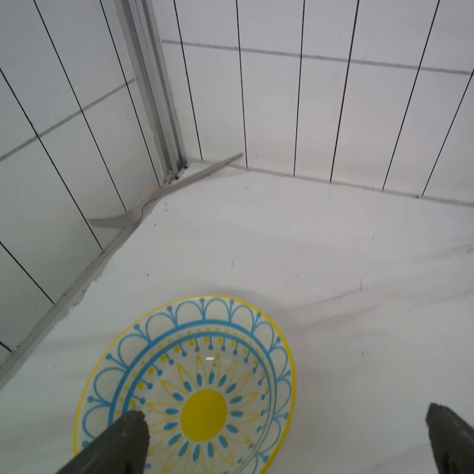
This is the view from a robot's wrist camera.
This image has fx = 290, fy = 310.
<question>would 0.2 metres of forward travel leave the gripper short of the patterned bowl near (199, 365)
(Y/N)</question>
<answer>N</answer>
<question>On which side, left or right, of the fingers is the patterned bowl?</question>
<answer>left</answer>
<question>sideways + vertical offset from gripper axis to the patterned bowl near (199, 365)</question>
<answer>left by 0.060 metres, down by 0.077 metres</answer>
